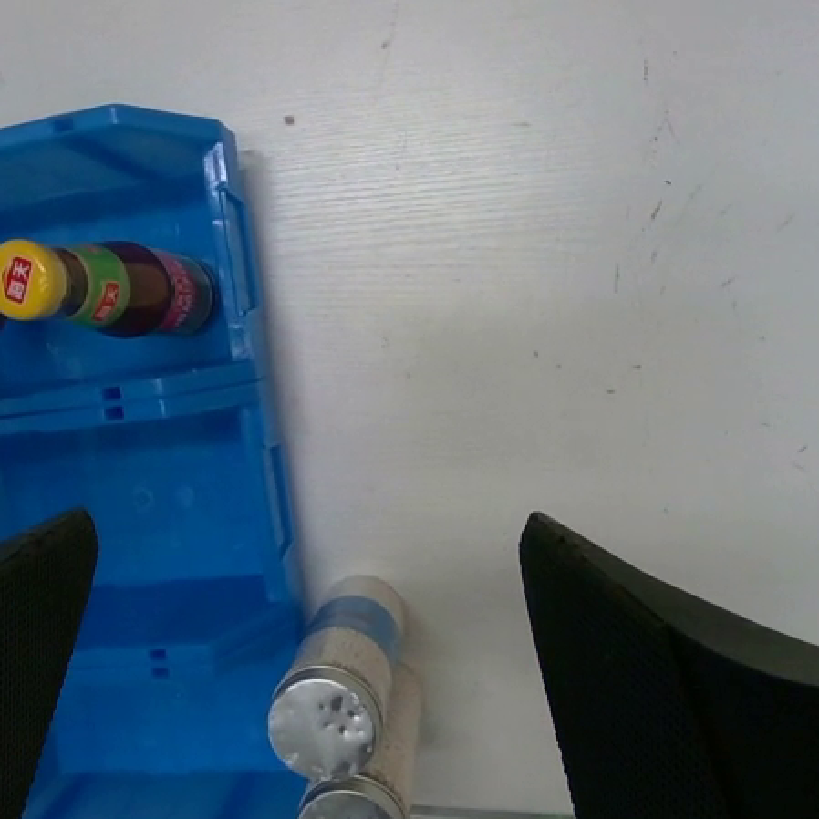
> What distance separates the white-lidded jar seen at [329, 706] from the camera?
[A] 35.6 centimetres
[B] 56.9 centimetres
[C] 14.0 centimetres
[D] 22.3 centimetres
A
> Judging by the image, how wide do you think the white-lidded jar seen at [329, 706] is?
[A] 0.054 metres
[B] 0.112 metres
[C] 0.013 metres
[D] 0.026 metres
A
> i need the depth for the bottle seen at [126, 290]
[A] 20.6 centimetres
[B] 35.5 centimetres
B
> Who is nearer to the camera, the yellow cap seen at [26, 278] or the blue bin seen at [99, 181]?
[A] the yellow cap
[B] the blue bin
A
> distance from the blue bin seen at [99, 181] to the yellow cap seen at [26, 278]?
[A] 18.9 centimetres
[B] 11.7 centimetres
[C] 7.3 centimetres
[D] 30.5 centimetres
A
